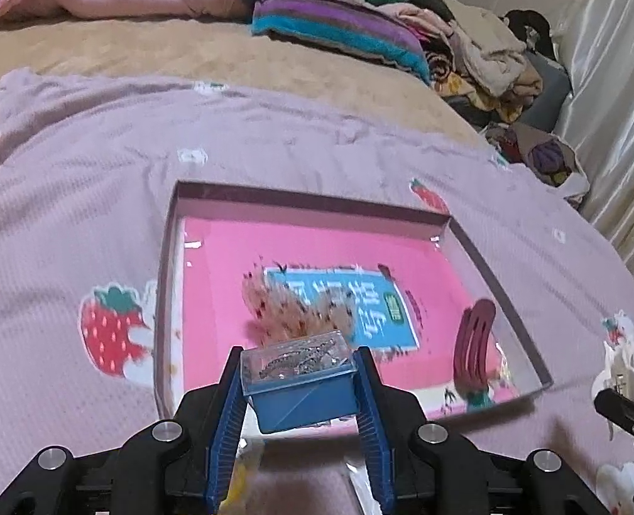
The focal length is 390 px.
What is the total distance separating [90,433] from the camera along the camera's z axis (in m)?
0.181

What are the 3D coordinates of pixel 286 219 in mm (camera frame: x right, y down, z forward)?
(-30, -37, 375)

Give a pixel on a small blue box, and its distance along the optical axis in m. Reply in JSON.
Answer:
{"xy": [302, 389], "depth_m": 0.099}

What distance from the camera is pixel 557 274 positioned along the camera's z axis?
47.8 centimetres

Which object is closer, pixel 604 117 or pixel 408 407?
pixel 408 407

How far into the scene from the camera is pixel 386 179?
19.99 inches

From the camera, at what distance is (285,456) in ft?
0.696

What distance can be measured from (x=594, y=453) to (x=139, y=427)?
1.319ft

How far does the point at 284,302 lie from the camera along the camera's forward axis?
260 millimetres

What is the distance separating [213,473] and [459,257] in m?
0.394

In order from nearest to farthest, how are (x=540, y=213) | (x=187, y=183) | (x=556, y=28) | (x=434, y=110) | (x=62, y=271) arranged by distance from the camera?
(x=62, y=271), (x=187, y=183), (x=540, y=213), (x=434, y=110), (x=556, y=28)

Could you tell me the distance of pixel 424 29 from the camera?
142.8 centimetres

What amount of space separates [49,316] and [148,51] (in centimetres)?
70.3

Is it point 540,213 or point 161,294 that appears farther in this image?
point 540,213

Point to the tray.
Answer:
[167,306]

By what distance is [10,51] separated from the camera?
0.581m

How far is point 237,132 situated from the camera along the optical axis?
18.71 inches

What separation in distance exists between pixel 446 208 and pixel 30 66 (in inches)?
31.10

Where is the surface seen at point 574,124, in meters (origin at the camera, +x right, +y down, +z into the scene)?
(1.335, -0.691, 1.589)
